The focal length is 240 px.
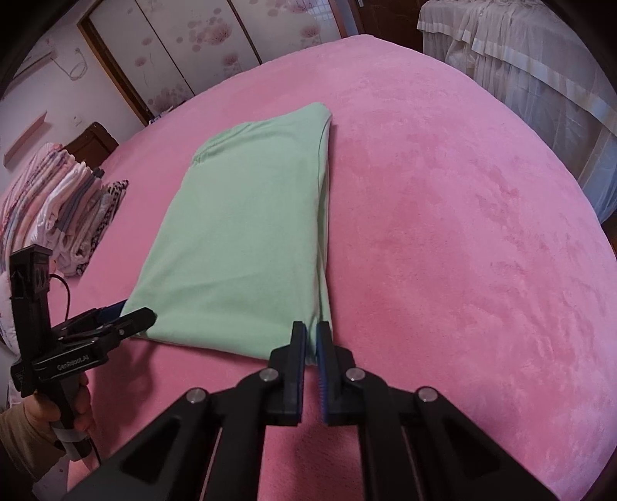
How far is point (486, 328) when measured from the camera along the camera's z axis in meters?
0.106

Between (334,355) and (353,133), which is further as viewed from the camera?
(353,133)

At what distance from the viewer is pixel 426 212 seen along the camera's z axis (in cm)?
15.7

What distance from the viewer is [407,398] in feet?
0.216

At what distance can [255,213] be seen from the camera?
0.633 ft

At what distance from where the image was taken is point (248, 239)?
0.588ft

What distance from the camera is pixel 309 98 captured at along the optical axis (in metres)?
0.338

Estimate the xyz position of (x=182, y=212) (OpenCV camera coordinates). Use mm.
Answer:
(-149, -63, 238)

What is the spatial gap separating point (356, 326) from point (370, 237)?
64 mm

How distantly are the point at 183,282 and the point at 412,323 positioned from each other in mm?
178

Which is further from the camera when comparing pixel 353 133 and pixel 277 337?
pixel 353 133

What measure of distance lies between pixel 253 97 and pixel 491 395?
67.5 centimetres

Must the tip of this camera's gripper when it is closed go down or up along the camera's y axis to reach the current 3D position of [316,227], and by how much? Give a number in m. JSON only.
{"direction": "up", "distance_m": 0.064}

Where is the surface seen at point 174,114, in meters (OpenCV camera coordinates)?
(-0.775, -0.861, 0.959)

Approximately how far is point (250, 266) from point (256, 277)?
1.1 centimetres

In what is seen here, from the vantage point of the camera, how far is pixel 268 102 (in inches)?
15.75

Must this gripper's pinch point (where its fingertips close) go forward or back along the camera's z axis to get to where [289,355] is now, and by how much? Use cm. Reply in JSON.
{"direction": "back", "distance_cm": 4.0}

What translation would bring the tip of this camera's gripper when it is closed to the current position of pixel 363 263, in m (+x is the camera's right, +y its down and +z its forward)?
(0.034, -0.038, 0.024)

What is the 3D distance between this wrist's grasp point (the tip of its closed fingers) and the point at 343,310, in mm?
25

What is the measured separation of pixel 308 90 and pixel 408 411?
49.8 cm

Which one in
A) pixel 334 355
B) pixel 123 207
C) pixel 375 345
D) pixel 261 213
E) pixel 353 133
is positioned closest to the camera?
pixel 334 355

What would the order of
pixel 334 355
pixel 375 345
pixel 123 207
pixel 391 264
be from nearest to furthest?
pixel 334 355 → pixel 375 345 → pixel 391 264 → pixel 123 207

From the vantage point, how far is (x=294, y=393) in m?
0.071

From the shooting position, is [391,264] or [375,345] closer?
[375,345]

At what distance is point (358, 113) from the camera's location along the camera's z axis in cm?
25.6

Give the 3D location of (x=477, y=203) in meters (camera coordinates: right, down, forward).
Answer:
(0.130, -0.049, 0.146)

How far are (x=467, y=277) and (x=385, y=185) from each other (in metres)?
0.099
